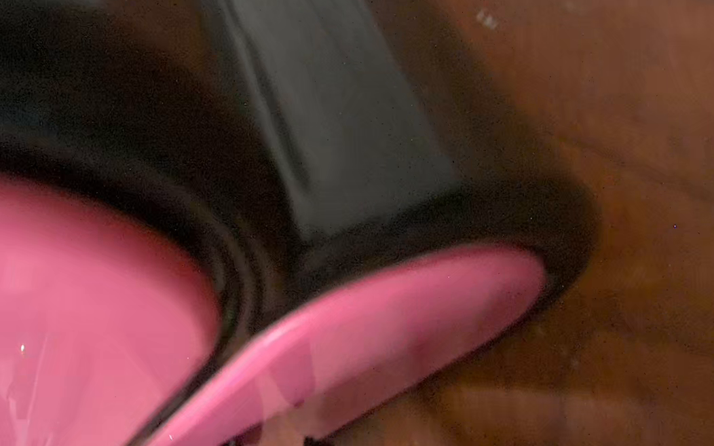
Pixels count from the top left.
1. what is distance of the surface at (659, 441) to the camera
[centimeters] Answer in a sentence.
From where the picture was taken, the surface at (659, 441) is about 7.9 cm away.
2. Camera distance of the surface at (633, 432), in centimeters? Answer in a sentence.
The z-distance from the camera to the surface at (633, 432) is 8.1 cm.
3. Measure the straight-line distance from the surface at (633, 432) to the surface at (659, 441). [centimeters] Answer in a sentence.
The distance of the surface at (633, 432) from the surface at (659, 441) is about 0.3 cm.
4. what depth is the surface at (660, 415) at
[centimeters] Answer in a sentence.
From the lens, the surface at (660, 415) is about 7.9 cm away.
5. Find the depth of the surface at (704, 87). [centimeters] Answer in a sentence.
The surface at (704, 87) has a depth from the camera of 7.8 cm.
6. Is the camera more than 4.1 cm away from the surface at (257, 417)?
yes
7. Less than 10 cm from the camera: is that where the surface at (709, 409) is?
yes
